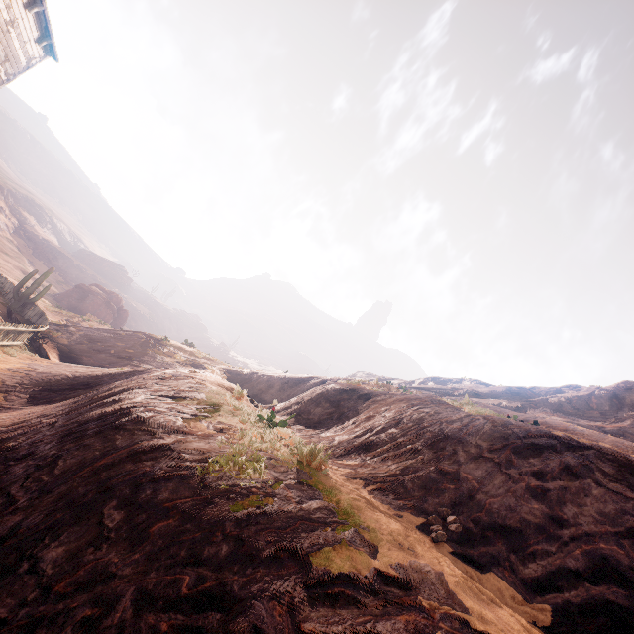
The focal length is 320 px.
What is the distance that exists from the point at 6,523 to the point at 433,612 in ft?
12.6

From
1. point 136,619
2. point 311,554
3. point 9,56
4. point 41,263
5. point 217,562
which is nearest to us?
point 136,619

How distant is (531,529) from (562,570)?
504mm

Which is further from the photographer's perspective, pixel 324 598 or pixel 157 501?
pixel 157 501

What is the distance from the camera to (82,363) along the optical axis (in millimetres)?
17047

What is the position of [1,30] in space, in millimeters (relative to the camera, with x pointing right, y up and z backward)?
(-11291, 10263, -11344)

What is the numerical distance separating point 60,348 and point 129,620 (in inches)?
789

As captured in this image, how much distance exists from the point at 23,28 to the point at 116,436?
55.6ft

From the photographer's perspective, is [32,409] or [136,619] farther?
[32,409]

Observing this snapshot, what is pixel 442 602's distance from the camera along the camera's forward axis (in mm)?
2451

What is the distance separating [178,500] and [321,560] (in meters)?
1.43

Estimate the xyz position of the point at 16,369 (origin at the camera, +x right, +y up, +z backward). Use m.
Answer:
(-9.61, -1.69, -10.13)

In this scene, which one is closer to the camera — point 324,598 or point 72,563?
point 324,598

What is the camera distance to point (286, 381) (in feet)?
66.2

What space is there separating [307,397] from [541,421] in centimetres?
1067

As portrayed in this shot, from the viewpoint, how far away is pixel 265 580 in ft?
7.60

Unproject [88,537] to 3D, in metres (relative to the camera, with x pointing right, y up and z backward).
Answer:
(-1.93, -1.86, -2.67)

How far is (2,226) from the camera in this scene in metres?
54.1

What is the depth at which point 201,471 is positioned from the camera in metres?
3.45

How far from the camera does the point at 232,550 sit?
8.34 ft

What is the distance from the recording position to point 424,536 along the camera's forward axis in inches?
159

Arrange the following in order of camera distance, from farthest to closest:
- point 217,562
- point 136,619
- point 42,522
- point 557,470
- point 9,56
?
point 9,56 → point 557,470 → point 42,522 → point 217,562 → point 136,619

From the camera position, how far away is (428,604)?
2.41 m
